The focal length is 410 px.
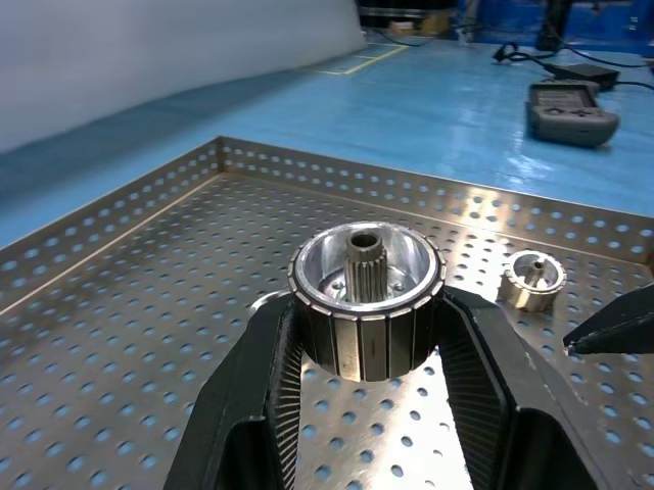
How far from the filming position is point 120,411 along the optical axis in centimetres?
20.9

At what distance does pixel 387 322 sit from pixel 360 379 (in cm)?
1.9

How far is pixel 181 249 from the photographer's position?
1.052ft

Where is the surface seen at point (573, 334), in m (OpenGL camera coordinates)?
(0.096, -0.034, -0.155)

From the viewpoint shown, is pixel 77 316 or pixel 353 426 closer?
pixel 353 426

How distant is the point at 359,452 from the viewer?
19.0 cm

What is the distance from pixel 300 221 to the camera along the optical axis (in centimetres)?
35.6

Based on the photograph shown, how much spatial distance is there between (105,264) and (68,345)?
0.080 meters

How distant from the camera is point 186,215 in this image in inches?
14.20

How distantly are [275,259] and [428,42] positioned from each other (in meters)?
0.968

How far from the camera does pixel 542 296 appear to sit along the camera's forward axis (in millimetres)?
253

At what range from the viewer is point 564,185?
42.2 centimetres

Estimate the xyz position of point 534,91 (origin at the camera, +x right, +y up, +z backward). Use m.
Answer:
(0.312, 0.236, -0.599)

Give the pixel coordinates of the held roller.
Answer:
(366, 296)

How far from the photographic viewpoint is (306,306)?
85 millimetres

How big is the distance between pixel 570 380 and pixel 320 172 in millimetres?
266

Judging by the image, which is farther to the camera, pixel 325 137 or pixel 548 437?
pixel 325 137
